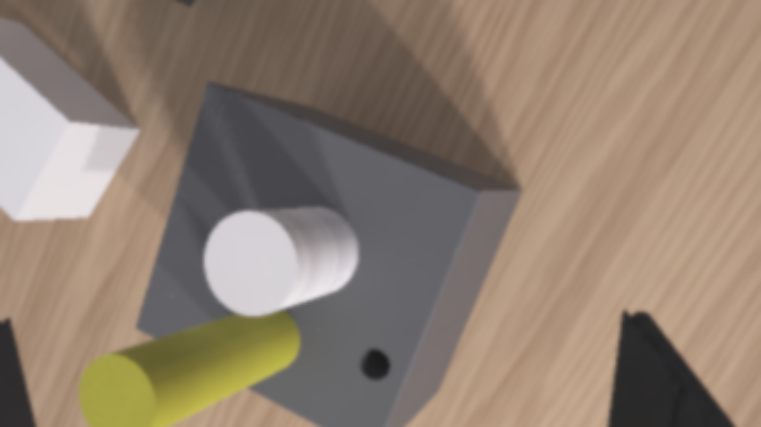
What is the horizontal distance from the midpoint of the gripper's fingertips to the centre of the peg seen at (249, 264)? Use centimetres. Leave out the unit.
3.9
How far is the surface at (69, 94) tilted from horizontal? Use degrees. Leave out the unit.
90
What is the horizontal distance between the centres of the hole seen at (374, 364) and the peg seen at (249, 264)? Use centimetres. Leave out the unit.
3.4
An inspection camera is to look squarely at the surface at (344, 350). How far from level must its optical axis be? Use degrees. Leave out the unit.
90
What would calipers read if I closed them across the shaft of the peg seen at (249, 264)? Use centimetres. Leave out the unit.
2.3
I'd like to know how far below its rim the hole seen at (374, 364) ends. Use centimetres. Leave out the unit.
1.7
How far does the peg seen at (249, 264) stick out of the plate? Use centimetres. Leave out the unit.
3.7
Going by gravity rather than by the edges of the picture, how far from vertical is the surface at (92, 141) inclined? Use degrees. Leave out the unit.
0
